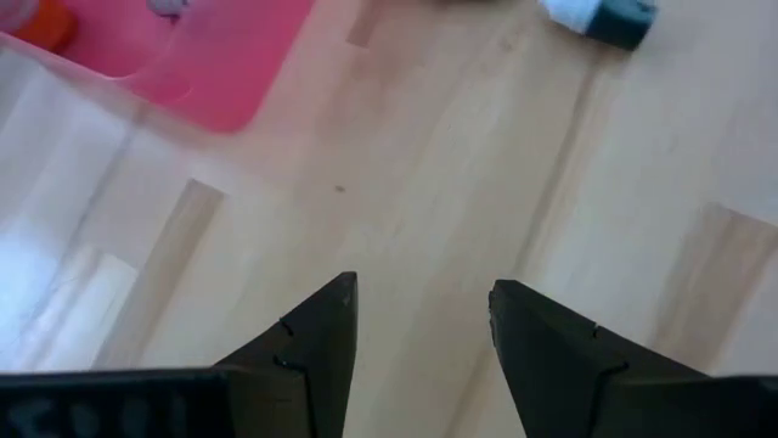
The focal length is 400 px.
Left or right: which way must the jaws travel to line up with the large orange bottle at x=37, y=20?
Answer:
The large orange bottle at x=37, y=20? left.
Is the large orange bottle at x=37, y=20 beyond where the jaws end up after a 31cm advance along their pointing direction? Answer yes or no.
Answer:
no
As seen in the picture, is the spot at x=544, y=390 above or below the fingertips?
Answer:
The spot at x=544, y=390 appears below the fingertips in the picture.
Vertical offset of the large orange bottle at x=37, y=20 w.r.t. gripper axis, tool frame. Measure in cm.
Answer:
8.7cm up in the tool frame.
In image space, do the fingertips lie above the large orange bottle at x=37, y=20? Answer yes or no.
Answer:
No.
